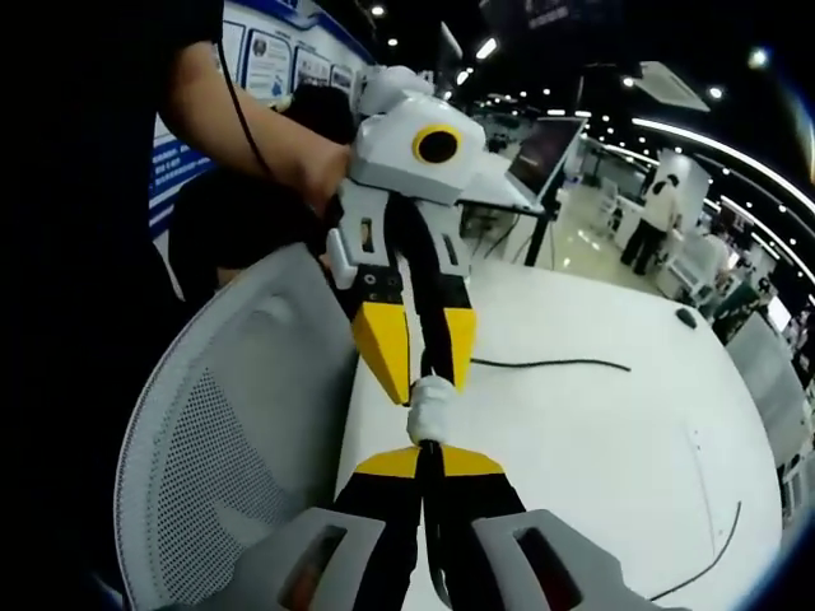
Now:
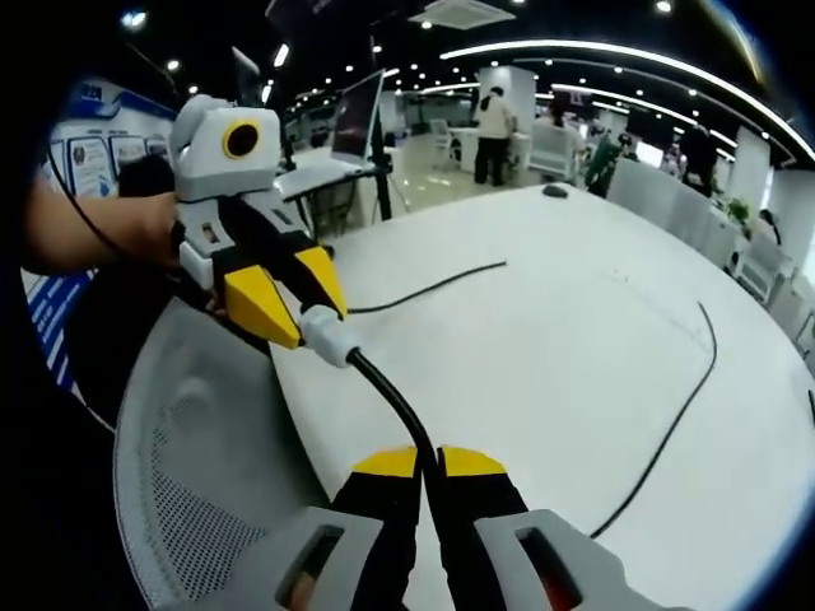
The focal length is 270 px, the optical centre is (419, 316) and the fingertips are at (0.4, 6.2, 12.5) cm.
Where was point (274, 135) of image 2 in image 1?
[472, 156]
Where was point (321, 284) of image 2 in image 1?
[452, 355]
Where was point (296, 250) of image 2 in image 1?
[447, 303]
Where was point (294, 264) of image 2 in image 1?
[438, 317]
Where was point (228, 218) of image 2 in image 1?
[392, 225]
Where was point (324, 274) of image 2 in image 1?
[460, 343]
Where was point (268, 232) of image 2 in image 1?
[428, 264]
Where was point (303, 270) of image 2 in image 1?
[443, 329]
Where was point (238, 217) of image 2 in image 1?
[404, 229]
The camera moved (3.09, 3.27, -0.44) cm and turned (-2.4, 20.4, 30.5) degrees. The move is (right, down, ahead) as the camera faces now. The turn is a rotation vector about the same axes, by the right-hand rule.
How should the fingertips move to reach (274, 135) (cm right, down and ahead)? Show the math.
Same point in image 1: (472, 156)
Lens distortion: too large to triangulate
Depth: about 13.5 cm
Right of the camera: about -10.0 cm
Down from the camera: about -12.5 cm
Offset = (right, down, depth) - fingertips = (-10.0, -12.5, 13.5) - (0.4, 6.2, 12.5) = (-10.4, -18.7, 1.0) cm
Between the fingers? no
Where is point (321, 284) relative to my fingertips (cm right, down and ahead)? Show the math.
Same point in image 1: (452, 355)
Lens distortion: small
Without the rotation = (452, 355) rotated by (2.4, -20.4, -30.5) degrees = (372, 347)
Shift in y = 347 - 284 = 63 px
Pixels from centre = 347 - 316 = 31 px
Depth = (focal length * move down - pixels from centre * move ahead) / shift = (270 * 3.27 - 31 * (-0.44)) / 63 = (882.9 - (-13.64)) / 63 = 896.54 / 63 = 14.2 cm
Right of the camera: about -5.4 cm
Down from the camera: about -1.8 cm
Offset = (right, down, depth) - fingertips = (-5.4, -1.8, 14.2) - (0.4, 6.2, 12.5) = (-5.8, -8.0, 1.7) cm
Between the fingers? no
